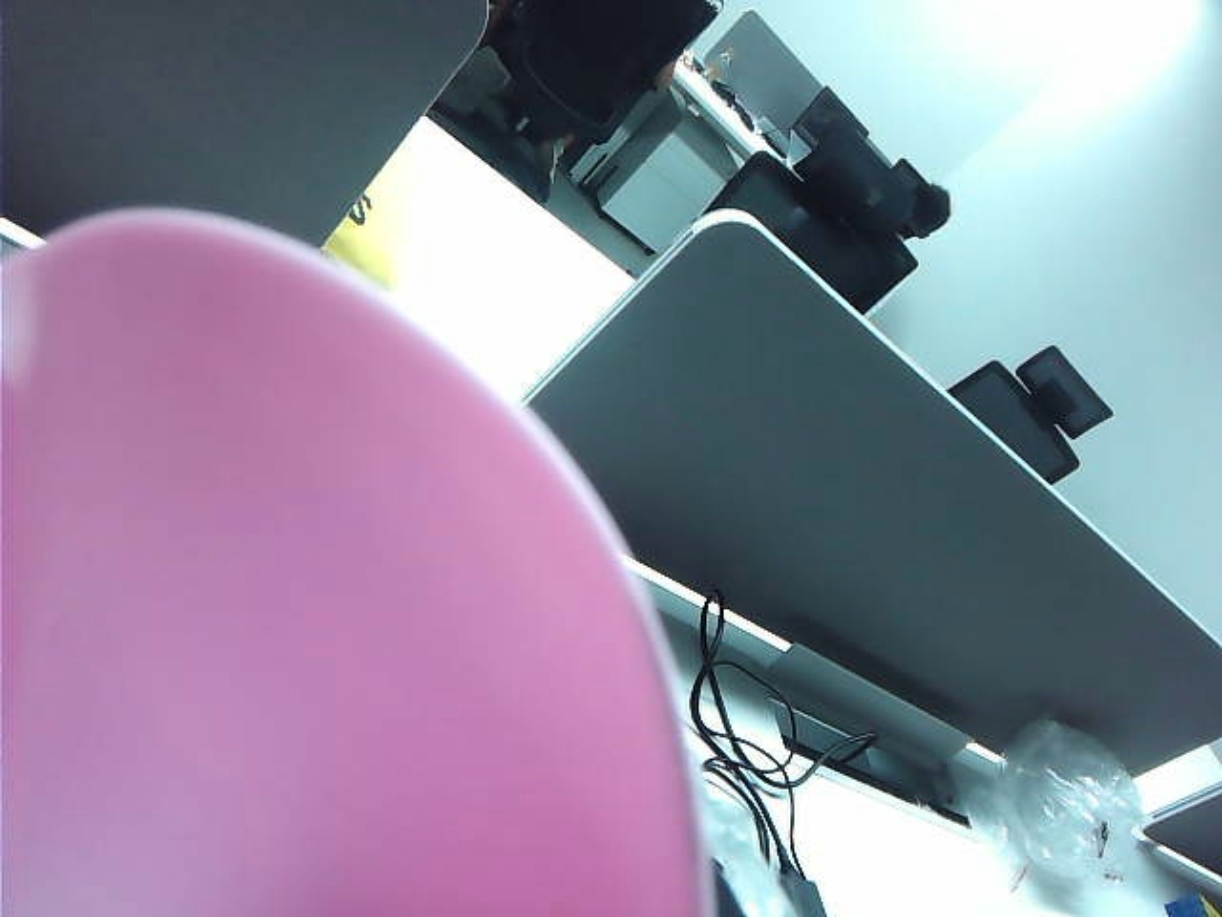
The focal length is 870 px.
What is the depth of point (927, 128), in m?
3.899
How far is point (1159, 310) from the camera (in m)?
2.888
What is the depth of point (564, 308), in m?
1.194
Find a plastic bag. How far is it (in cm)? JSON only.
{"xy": [1062, 807], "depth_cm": 110.8}
